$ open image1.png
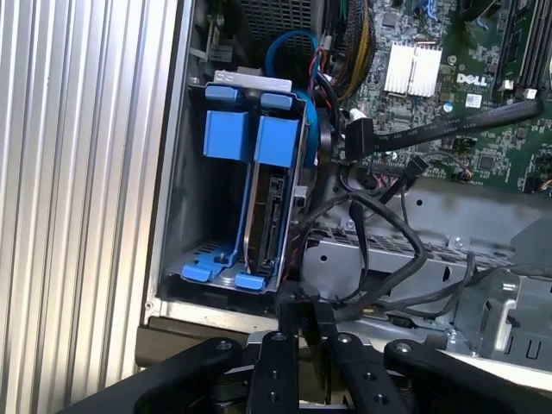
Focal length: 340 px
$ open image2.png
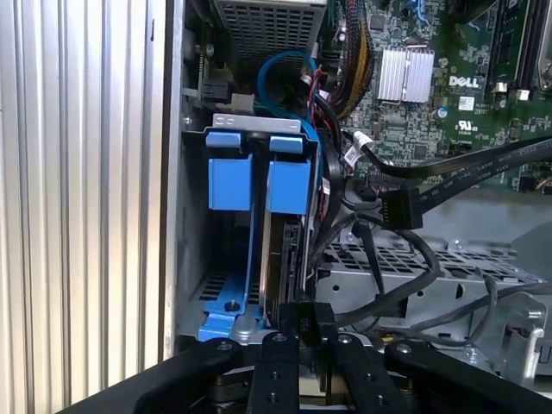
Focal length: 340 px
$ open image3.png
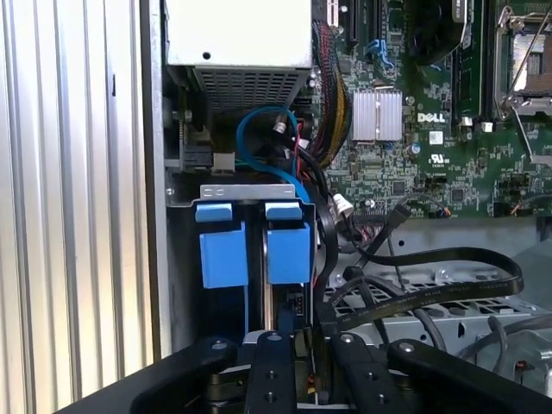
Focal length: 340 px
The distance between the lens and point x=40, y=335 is 29.6 centimeters.
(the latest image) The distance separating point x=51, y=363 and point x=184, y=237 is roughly 23.5 centimeters.
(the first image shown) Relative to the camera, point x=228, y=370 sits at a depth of 10.6 centimeters.
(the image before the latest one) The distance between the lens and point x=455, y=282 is 24.1 centimeters.
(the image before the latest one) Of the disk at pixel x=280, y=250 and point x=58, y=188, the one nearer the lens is the disk at pixel x=280, y=250.
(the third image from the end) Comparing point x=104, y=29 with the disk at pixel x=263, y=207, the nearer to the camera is the disk at pixel x=263, y=207.
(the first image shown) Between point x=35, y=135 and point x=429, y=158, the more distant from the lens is point x=35, y=135.
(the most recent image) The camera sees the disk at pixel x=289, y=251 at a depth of 16.1 centimeters.
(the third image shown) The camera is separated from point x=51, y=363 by 29.9 centimeters.
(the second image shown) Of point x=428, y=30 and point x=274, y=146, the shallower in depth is point x=274, y=146.
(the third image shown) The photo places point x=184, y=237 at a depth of 17.1 centimeters.
